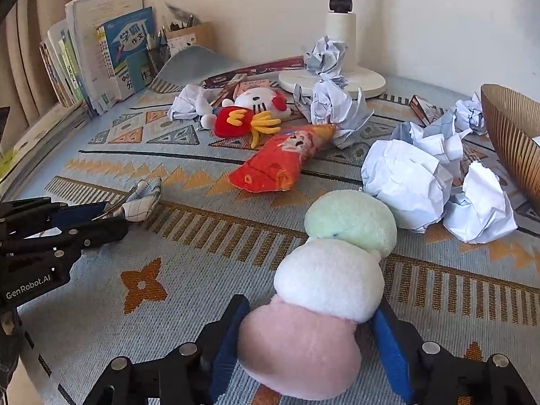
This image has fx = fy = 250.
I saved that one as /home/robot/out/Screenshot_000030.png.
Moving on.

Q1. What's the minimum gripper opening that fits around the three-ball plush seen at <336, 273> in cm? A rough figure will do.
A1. 5 cm

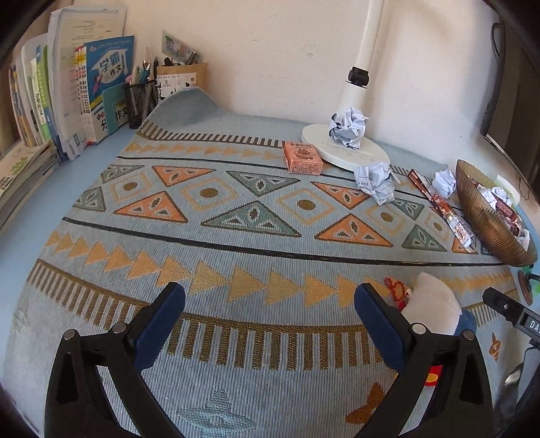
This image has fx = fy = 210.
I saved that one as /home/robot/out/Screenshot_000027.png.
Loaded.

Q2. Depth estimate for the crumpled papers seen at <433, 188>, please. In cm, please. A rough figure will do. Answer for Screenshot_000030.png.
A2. 12 cm

